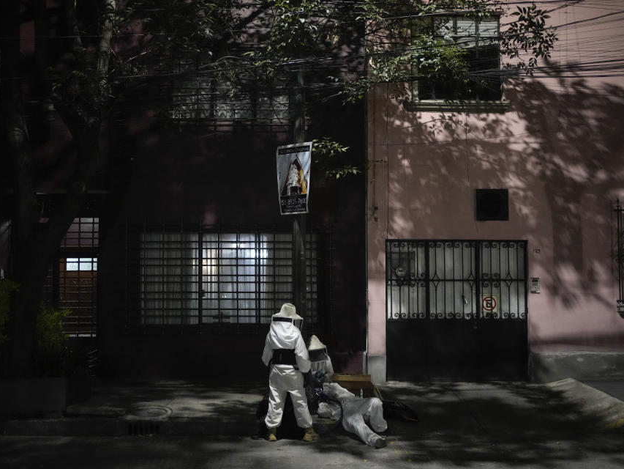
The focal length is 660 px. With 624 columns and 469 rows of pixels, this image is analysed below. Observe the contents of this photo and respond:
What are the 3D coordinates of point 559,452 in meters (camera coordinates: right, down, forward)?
(2.85, 2.51, 7.71)

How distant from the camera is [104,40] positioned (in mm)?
9567

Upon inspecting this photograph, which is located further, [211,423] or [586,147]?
[586,147]

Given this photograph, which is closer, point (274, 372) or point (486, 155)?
point (274, 372)

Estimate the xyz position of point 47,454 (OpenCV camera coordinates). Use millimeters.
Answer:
(-3012, 2507, 7532)

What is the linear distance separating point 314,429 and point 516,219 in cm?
558

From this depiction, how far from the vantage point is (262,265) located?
462 inches

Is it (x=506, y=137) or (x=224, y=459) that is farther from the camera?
(x=506, y=137)

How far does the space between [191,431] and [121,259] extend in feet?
13.2

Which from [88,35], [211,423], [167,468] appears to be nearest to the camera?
[167,468]

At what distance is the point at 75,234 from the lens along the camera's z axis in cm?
1252

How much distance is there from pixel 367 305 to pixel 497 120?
4019mm

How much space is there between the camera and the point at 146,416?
883cm

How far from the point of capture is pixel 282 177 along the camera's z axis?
9.18 meters

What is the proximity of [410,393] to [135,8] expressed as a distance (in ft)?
25.6

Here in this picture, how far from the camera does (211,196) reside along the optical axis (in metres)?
11.8

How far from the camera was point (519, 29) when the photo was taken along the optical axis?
36.0 ft

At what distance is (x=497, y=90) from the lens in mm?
11878

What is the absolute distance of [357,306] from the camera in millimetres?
11656

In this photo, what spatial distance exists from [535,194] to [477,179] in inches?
41.5

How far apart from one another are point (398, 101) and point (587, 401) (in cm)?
577

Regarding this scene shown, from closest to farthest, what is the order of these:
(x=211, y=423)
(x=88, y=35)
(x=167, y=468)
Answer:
(x=167, y=468), (x=211, y=423), (x=88, y=35)

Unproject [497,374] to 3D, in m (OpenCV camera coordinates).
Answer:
(3.26, 2.45, 11.74)
